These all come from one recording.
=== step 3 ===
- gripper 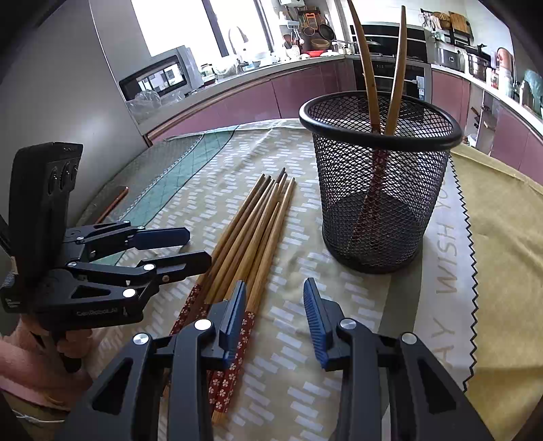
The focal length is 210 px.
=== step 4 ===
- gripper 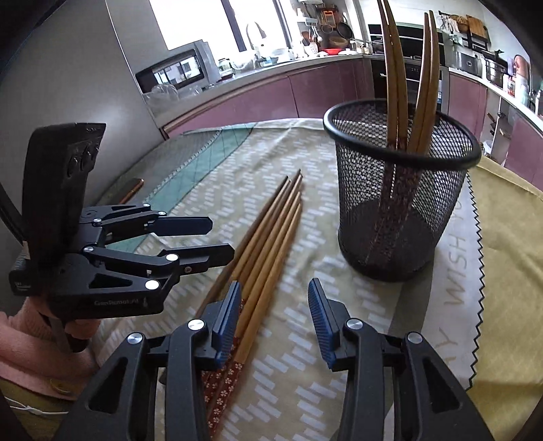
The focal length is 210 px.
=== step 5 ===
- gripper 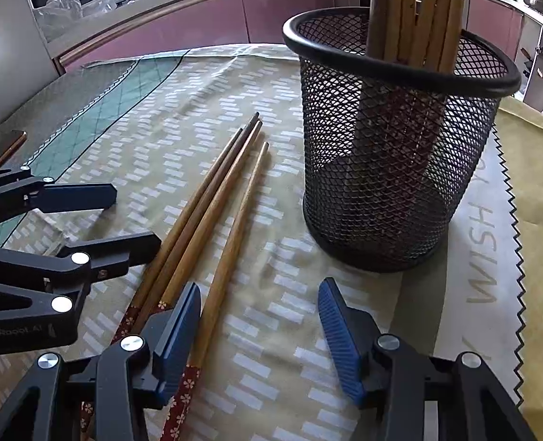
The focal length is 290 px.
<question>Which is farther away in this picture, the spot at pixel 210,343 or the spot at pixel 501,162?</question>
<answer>the spot at pixel 501,162</answer>
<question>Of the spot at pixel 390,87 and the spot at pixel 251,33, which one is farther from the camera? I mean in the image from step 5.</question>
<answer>the spot at pixel 251,33</answer>
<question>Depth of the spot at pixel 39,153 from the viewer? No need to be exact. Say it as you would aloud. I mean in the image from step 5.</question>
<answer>ten inches</answer>
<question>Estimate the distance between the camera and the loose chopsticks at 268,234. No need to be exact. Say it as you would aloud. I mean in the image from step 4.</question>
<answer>seven inches</answer>
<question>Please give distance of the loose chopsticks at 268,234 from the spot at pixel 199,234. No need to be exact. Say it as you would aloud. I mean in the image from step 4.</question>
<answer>three inches</answer>
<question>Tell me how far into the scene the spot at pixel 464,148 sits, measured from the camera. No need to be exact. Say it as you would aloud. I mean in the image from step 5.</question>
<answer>three inches</answer>
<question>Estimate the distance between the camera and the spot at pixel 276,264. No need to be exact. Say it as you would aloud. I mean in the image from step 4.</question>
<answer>six inches</answer>
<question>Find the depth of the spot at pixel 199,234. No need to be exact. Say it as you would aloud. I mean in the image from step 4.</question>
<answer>eight inches</answer>
